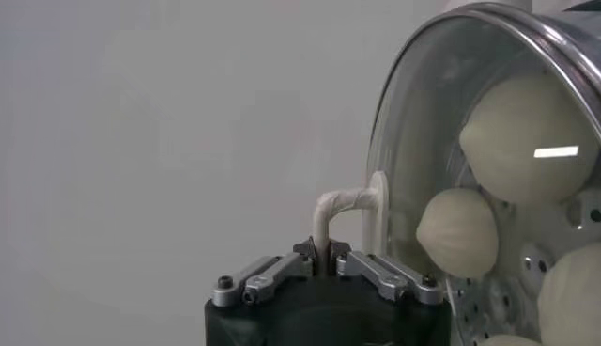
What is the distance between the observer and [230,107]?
55.4cm

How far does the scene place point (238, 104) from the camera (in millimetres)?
555

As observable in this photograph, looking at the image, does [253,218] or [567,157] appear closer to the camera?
[567,157]

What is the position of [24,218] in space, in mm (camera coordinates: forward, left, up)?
(525, 476, -76)

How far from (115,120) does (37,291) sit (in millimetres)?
318

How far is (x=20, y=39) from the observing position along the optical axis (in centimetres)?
53.8

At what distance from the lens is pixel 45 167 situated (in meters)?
0.531

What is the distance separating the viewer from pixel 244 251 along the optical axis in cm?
54.0

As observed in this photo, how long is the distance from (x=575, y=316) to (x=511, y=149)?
82 mm

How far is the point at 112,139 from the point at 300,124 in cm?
33.2

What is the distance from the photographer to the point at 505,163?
17.1 centimetres

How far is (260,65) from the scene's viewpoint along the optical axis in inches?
22.06

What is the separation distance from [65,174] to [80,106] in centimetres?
12.1

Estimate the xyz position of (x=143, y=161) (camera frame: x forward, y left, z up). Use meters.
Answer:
(0.541, 0.280, 0.023)

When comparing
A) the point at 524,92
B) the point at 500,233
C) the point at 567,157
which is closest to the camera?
the point at 567,157

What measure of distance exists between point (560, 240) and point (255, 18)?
1.815ft

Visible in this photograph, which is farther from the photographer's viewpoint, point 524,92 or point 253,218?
point 253,218

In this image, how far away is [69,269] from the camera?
0.525 meters

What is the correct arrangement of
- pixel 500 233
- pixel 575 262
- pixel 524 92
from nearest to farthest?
pixel 575 262, pixel 524 92, pixel 500 233

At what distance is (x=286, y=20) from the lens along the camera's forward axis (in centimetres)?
56.6

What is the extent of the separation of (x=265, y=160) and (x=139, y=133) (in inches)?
8.93

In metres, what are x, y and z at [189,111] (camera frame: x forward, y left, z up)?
(0.549, 0.201, 0.112)

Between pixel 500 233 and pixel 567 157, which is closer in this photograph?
pixel 567 157
